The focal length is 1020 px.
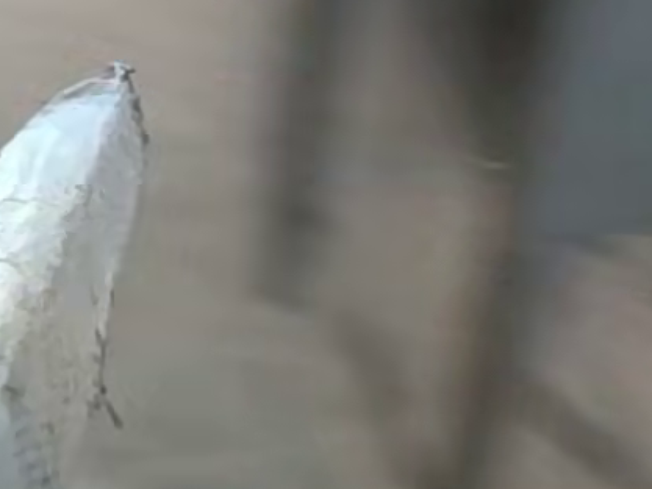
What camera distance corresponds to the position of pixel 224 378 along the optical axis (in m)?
1.051

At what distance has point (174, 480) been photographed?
3.201 feet

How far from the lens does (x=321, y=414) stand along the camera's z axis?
103.1cm

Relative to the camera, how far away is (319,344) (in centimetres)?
108.8

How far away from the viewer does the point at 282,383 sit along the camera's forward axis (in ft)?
3.455

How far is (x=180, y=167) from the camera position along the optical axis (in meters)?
1.256

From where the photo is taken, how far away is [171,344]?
42.36 inches

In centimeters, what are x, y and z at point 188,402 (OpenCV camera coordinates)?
(-13.2, 15.3, 103.2)

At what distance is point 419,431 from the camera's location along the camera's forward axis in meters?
1.025

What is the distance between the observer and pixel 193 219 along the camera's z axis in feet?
3.904
